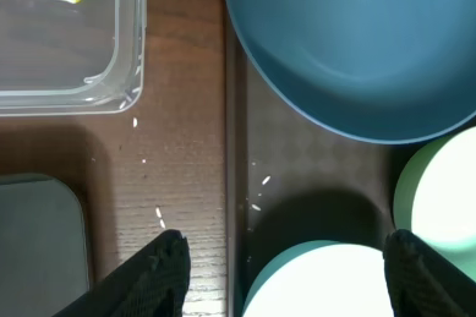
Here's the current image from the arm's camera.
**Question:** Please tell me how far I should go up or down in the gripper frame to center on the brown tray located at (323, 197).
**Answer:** 10.2 cm down

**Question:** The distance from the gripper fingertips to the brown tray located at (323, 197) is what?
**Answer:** roughly 18.3 cm

